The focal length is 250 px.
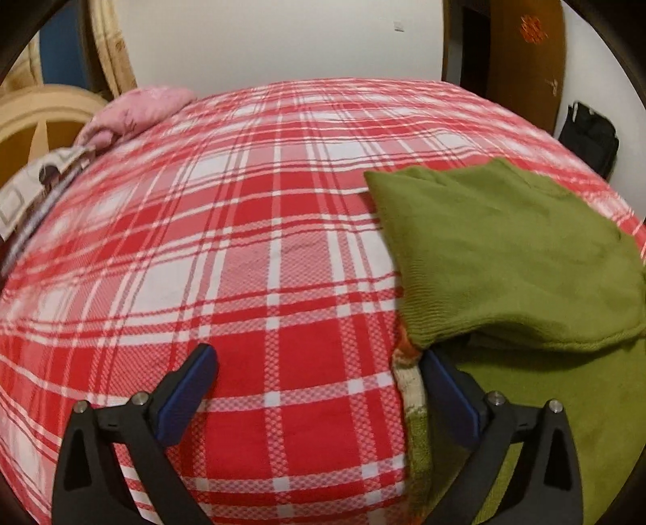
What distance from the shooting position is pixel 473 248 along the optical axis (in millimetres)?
130

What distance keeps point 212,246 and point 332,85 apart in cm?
78.2

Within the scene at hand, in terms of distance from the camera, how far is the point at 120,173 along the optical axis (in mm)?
320

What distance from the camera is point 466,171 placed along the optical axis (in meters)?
0.207

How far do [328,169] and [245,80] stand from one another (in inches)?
66.84

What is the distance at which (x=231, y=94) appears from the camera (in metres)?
0.751

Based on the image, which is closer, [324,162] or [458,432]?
[458,432]

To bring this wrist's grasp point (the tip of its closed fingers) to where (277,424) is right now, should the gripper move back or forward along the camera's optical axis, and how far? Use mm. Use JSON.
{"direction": "back", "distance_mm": 39}

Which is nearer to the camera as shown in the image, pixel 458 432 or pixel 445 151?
pixel 458 432

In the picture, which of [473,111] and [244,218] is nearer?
[244,218]

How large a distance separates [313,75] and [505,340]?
6.439 feet

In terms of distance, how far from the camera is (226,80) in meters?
1.230

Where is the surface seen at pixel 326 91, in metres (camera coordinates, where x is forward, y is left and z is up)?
(0.544, -0.029, 0.501)

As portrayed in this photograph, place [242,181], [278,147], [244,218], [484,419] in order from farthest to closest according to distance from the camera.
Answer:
[278,147] → [242,181] → [244,218] → [484,419]

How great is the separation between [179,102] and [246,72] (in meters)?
0.846

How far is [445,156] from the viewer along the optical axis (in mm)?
248

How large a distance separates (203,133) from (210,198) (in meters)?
0.266

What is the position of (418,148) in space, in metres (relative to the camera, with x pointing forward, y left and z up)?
(0.266, -0.131, 0.160)

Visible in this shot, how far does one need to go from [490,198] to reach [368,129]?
0.709 ft

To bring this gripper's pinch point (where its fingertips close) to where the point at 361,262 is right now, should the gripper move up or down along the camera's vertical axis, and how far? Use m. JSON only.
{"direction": "up", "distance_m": 0.042}

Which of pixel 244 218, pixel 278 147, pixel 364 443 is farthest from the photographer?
pixel 278 147

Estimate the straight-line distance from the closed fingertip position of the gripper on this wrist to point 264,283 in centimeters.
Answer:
4.4

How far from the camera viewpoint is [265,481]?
7.4cm

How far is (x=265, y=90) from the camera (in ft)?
2.228

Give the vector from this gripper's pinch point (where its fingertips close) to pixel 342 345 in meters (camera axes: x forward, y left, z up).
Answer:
(-0.014, -0.014, 0.000)

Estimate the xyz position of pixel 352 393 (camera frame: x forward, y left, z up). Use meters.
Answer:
(0.099, -0.016, -0.053)

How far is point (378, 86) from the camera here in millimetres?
639
